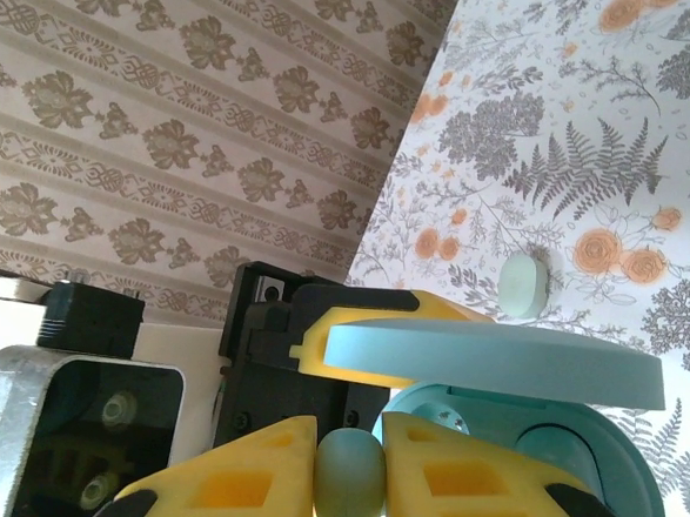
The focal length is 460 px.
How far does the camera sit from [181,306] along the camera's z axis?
686mm

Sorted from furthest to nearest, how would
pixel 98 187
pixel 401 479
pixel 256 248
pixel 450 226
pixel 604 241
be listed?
pixel 256 248 > pixel 98 187 > pixel 450 226 > pixel 604 241 > pixel 401 479

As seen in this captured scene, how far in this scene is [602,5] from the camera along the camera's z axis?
45.7 cm

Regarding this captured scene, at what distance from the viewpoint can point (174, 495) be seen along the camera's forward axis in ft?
0.20

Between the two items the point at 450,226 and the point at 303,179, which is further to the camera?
the point at 303,179

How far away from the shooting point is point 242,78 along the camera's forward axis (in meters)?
0.63

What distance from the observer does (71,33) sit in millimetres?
535

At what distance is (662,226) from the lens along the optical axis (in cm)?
35.6

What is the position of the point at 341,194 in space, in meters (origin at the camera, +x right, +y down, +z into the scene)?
(-0.006, -0.104, 0.752)

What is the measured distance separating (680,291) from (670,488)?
13.6cm

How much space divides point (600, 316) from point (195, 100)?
0.54m

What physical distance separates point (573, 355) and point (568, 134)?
440mm

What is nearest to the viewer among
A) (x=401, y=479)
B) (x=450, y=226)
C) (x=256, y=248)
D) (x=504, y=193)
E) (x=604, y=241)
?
(x=401, y=479)

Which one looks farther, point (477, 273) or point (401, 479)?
point (477, 273)

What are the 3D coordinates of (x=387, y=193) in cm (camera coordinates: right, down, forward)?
(6.2, -9.6, 68.0)

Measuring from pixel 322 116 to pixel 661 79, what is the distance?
0.44 metres

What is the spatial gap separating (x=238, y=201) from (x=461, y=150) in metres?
0.33

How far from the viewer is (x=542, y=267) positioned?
0.42 m

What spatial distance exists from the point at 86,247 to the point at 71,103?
0.18 metres

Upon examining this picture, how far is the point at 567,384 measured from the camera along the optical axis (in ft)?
0.24

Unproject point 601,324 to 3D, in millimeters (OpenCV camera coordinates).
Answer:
(210, 54, 374)

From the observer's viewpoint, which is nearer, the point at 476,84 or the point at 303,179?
the point at 476,84

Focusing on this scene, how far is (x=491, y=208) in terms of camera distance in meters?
0.51
